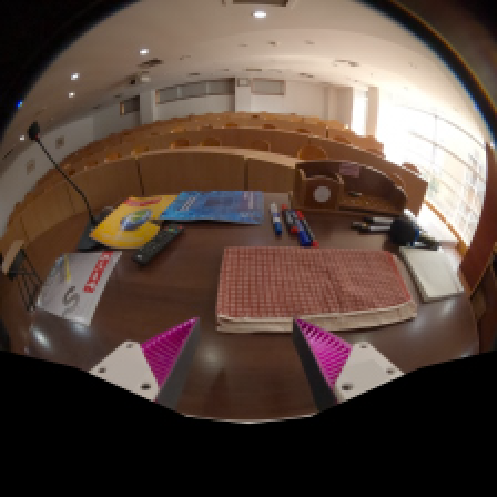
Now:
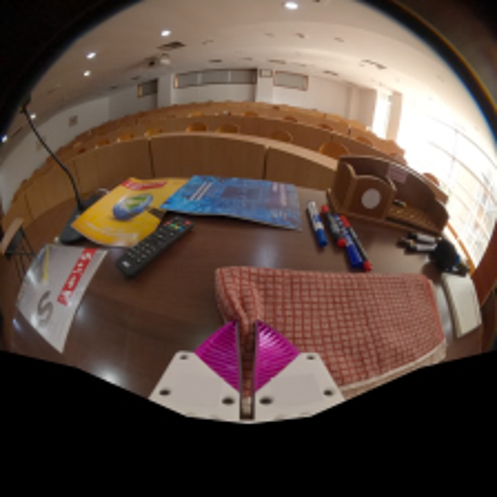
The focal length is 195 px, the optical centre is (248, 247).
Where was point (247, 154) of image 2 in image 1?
[228, 165]
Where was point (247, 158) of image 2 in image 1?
[229, 170]
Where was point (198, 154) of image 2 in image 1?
[183, 169]
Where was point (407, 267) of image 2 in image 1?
[356, 244]
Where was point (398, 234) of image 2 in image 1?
[353, 219]
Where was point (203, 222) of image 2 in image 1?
[191, 226]
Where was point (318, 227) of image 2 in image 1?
[275, 221]
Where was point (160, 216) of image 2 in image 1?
[159, 224]
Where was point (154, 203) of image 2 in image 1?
[153, 215]
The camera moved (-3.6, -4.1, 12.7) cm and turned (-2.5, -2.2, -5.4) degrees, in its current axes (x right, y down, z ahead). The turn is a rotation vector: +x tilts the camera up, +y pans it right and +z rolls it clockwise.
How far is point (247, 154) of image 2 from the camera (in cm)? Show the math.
Match in image 1: (228, 165)
Lens distortion: too large to triangulate
Depth ≈ 168.4 cm
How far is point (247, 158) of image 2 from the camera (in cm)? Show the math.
Match in image 1: (229, 170)
Lens distortion: too large to triangulate
Depth ≈ 170.8 cm
